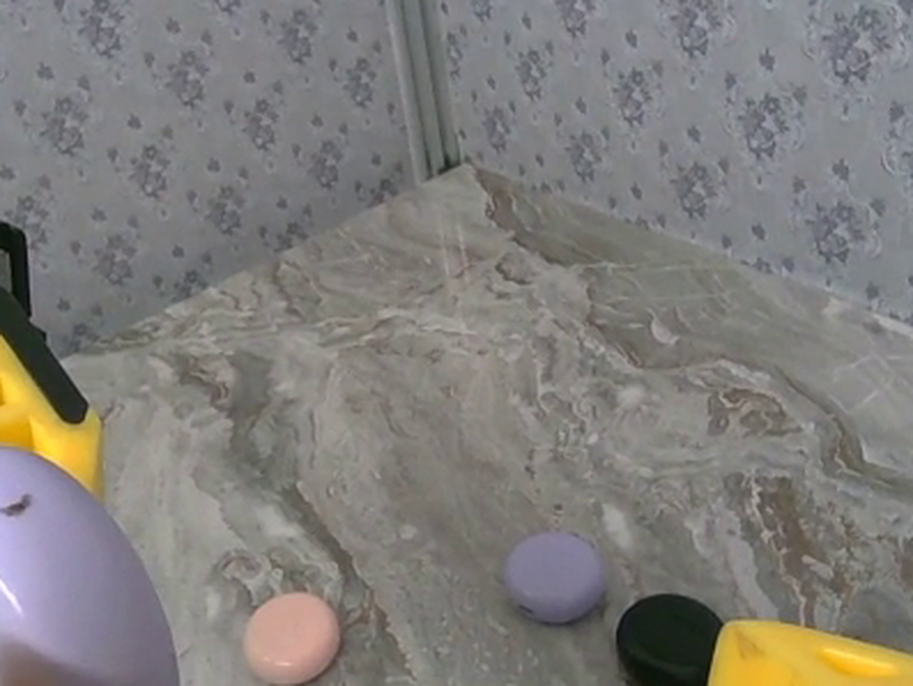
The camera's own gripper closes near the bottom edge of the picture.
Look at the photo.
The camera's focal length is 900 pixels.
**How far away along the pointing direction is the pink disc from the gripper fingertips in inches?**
Roughly 10.5 inches

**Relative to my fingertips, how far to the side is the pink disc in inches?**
Left: 0.9 inches

